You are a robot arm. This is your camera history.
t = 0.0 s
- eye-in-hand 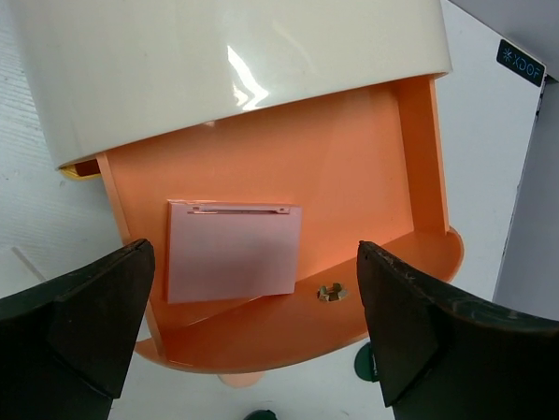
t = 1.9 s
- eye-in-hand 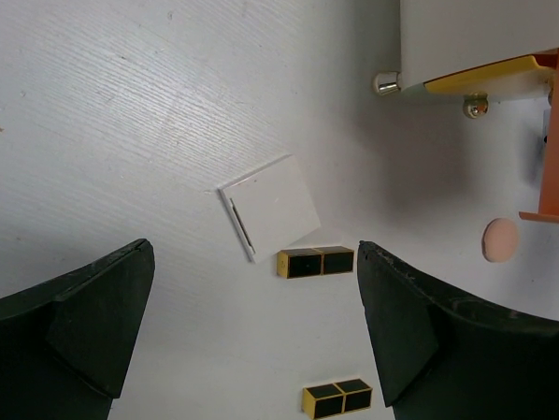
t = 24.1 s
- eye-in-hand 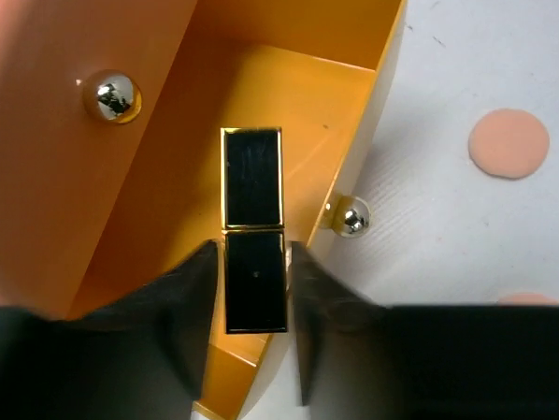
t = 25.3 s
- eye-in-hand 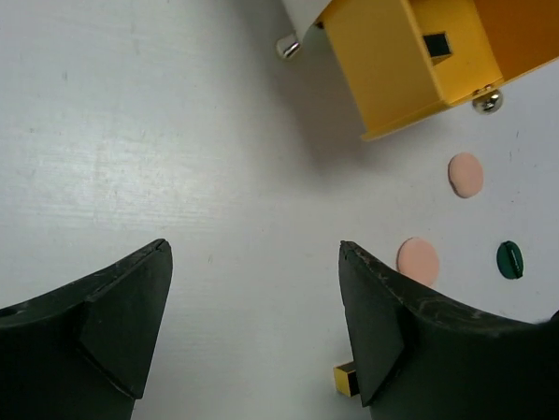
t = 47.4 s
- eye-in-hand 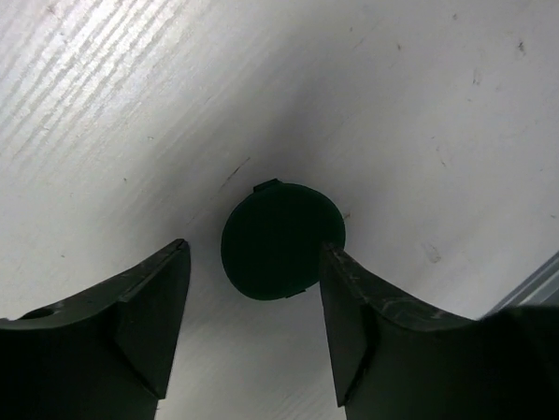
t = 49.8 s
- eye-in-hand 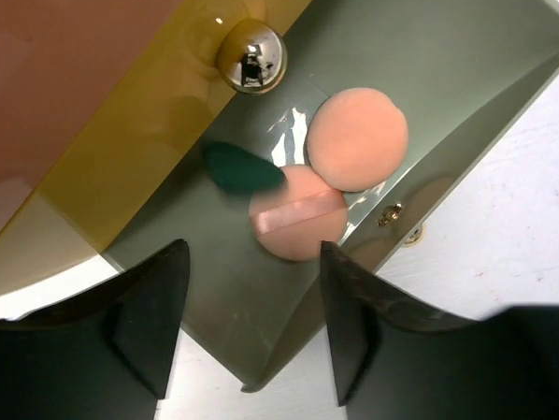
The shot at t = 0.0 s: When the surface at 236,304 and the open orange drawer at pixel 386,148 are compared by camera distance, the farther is the open orange drawer at pixel 386,148.
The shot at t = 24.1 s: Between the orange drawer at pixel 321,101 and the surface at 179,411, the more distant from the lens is the orange drawer at pixel 321,101.
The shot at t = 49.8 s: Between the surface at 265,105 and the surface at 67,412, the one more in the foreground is the surface at 67,412.
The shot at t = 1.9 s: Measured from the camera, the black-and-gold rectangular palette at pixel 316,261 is 348 millimeters away.
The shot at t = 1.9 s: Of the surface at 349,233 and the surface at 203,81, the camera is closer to the surface at 203,81.
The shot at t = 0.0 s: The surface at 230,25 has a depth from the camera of 120 millimeters.
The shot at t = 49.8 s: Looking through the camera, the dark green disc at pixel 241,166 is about 218 millimeters away.
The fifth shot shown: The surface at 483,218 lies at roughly 180 millimeters from the camera.
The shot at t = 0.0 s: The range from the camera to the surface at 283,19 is 124 millimeters.
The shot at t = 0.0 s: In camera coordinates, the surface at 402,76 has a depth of 148 millimeters.
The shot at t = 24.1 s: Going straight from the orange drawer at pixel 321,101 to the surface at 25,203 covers 182 millimeters.
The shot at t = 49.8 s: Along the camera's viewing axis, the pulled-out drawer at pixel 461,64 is 196 millimeters out.
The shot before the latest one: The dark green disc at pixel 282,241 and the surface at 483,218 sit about 101 millimeters from each other.
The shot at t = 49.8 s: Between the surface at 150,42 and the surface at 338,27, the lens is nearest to the surface at 150,42.
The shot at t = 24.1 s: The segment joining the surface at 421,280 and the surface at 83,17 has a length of 290 millimeters.
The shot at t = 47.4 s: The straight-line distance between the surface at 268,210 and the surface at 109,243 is 65 millimeters.
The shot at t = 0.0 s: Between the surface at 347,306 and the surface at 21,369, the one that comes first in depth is the surface at 21,369.
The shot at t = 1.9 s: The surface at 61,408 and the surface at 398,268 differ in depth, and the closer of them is the surface at 61,408.
